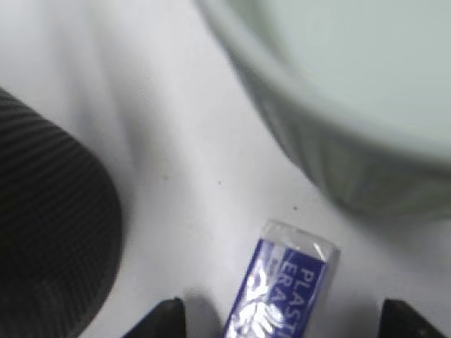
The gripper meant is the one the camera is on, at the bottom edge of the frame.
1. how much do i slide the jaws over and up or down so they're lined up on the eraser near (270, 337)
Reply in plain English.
0.2 centimeters left and 0.3 centimeters down should do it.
